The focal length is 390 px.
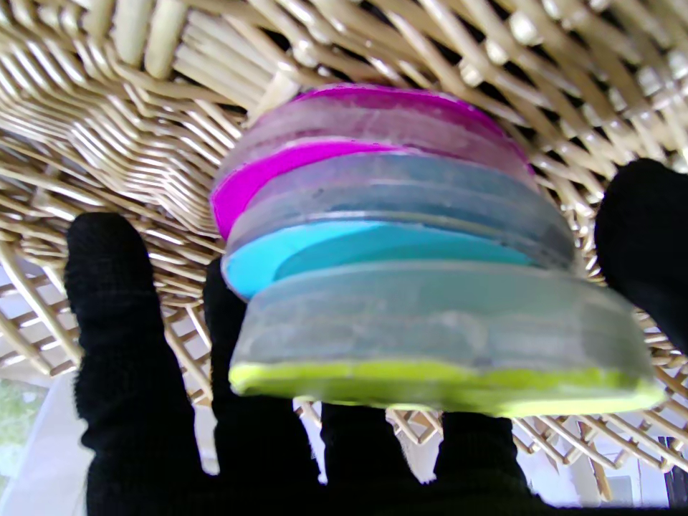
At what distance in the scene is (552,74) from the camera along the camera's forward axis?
8.0 centimetres

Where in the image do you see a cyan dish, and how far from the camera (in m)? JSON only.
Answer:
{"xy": [371, 222], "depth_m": 0.066}

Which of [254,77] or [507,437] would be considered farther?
[507,437]

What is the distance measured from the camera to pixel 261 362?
68mm

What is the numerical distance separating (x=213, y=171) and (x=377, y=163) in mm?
64

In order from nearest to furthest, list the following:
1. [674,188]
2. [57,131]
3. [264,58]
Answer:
1. [674,188]
2. [264,58]
3. [57,131]

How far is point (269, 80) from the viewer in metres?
0.09

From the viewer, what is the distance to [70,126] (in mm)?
104

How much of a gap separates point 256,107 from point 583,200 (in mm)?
93

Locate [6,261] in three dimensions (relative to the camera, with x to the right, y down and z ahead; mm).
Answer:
(-103, 1, 116)

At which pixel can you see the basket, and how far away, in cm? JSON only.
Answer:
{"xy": [49, 107], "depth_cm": 9.7}

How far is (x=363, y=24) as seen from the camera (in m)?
0.07

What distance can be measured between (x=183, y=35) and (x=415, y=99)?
0.167 ft

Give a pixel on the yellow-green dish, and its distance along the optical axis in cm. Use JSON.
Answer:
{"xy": [436, 337], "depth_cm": 5.7}

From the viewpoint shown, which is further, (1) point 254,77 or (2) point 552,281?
(1) point 254,77

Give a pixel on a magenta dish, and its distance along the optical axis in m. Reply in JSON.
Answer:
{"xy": [337, 137], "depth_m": 0.074}

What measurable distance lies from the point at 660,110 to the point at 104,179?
148mm

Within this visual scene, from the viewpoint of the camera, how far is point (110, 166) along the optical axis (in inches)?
4.54

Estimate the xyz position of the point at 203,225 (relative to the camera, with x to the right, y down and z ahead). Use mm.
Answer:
(-51, -12, 140)

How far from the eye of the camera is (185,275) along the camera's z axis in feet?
0.48

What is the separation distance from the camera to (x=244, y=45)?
0.270 feet
